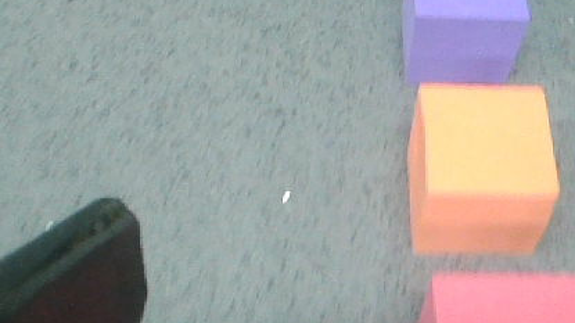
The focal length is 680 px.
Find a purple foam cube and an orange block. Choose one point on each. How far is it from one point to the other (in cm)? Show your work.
Purple foam cube: pixel (467, 17), depth ≈ 35.5 cm
Orange block: pixel (482, 173), depth ≈ 29.2 cm
Offset across the image ≈ 7.4 cm
Depth offset = 35.5 - 29.2 = 6.3 cm
Straight-line distance = sqrt(offset across the image^2 + depth offset^2) = sqrt(7.4^2 + 6.3^2) = 9.7 cm
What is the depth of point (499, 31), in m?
0.363
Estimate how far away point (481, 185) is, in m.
0.289
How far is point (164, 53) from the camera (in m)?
0.402
